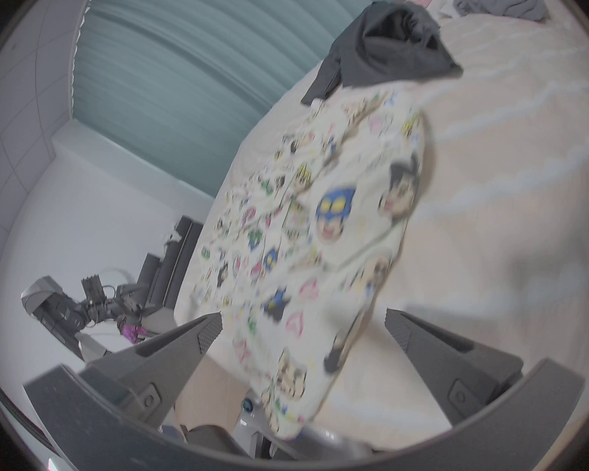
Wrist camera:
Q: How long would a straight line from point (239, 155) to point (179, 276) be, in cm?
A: 168.5
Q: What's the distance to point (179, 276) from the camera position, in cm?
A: 186.8
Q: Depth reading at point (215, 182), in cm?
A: 221.5
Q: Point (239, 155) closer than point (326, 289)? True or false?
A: False
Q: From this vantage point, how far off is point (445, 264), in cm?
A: 9.5
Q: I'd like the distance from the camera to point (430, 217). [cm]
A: 11.4
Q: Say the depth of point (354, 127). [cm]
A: 22.0
